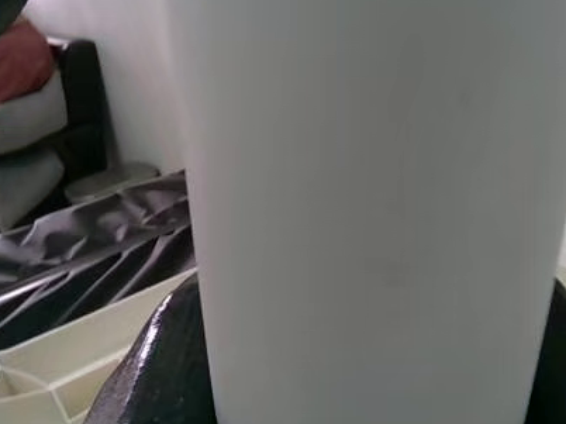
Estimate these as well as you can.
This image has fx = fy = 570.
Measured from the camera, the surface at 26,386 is 30.2 cm away.
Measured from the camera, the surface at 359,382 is 5.3 cm away.
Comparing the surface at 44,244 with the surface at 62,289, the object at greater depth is the surface at 44,244.
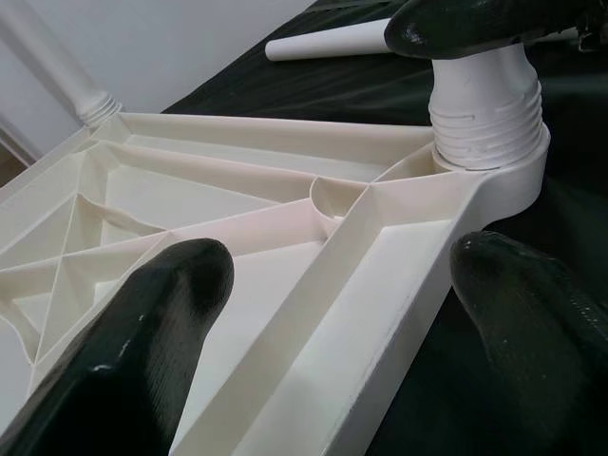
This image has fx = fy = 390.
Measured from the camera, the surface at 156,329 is 6.5 cm away.
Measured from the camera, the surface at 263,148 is 26.7 cm away.
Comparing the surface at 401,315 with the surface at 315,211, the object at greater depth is the surface at 315,211.
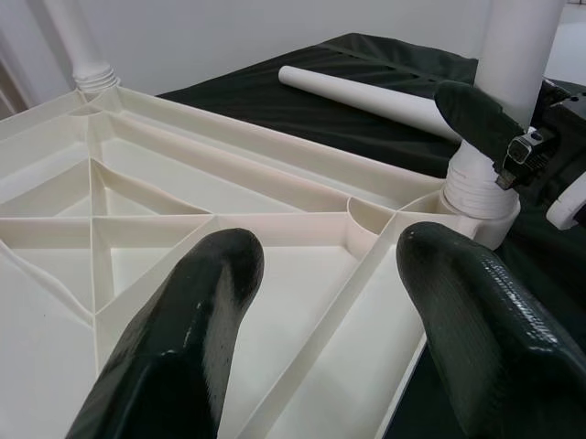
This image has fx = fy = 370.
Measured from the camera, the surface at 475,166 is 22.4 cm away.
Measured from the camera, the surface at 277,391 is 16.4 cm away.
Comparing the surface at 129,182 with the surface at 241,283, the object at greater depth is the surface at 129,182.
